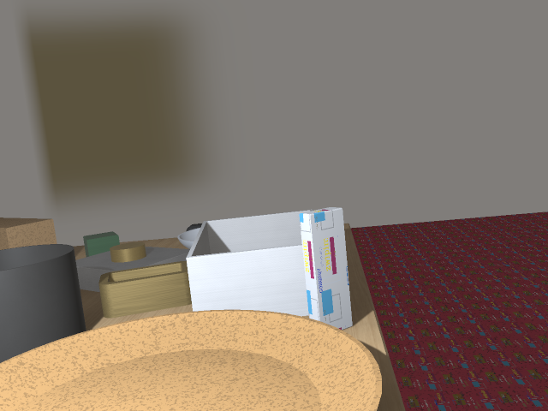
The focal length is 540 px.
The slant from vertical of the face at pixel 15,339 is 0 degrees.
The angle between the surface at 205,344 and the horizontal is 26 degrees.
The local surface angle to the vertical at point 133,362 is 88 degrees.
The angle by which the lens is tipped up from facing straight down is 83 degrees.
